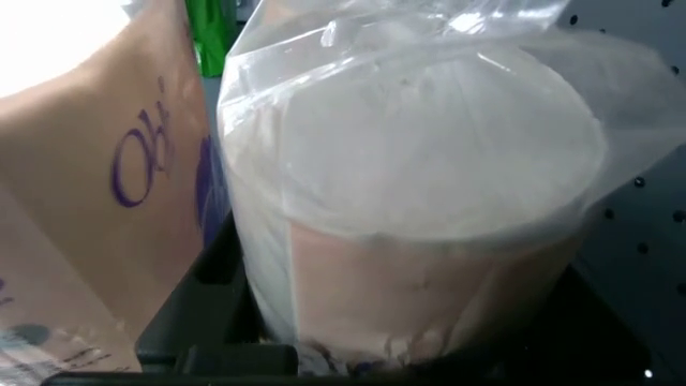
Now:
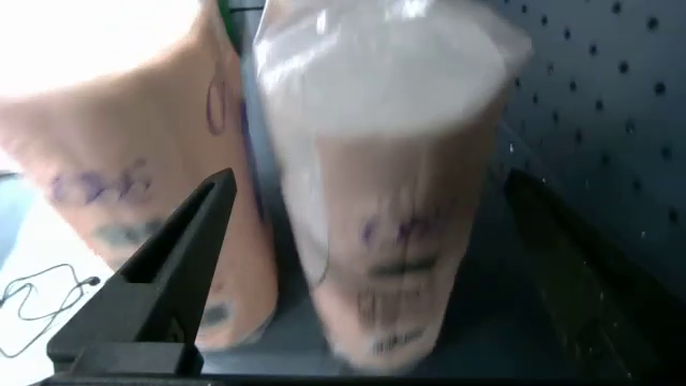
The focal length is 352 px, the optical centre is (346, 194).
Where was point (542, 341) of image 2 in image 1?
out of view
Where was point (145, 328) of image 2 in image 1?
on the gripper
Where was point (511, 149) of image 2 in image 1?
hidden
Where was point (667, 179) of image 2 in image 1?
out of view
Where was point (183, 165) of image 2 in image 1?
[70, 251]
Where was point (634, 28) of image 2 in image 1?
out of view
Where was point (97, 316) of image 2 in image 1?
on the gripper
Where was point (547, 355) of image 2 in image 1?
out of view
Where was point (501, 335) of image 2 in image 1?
out of view
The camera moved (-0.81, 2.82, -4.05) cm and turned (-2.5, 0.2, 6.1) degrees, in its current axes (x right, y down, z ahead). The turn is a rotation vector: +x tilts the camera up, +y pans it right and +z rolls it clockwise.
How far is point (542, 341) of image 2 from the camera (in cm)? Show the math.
In image 1: out of view, so can't triangulate
Estimated depth ≈ 22.3 cm
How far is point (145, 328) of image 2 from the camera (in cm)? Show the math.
In image 1: it moves with the camera, so can't triangulate
Estimated depth ≈ 7.0 cm
